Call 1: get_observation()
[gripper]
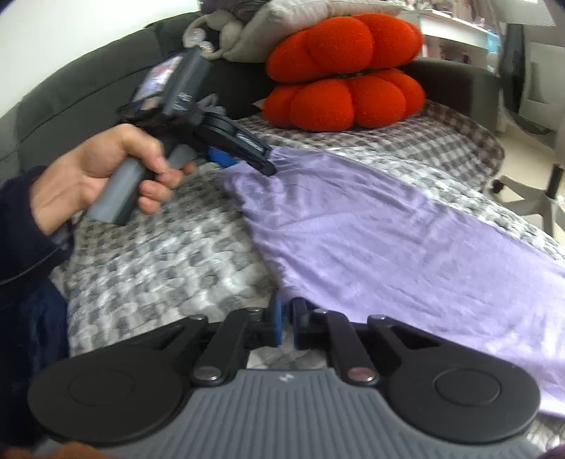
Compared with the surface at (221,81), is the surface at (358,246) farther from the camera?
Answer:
no
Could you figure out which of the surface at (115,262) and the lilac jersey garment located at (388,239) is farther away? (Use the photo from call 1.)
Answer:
surface at (115,262)
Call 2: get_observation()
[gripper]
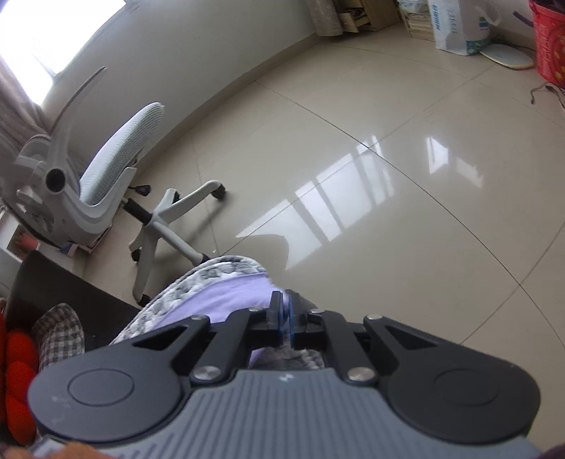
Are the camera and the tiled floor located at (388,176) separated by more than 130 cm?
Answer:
no
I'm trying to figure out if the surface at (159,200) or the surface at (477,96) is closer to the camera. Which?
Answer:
surface at (477,96)
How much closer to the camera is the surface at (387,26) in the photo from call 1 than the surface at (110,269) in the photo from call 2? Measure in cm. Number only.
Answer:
93.8
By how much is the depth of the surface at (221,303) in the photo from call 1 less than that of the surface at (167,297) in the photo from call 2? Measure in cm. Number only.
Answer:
5.6
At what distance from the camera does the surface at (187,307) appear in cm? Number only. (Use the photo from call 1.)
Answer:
19.6
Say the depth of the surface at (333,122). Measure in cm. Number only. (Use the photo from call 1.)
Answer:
44.2
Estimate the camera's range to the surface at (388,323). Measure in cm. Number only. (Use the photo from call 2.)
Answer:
8.2
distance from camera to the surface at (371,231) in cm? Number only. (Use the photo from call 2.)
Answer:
64.7
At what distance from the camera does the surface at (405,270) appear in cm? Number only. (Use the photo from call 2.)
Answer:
55.2
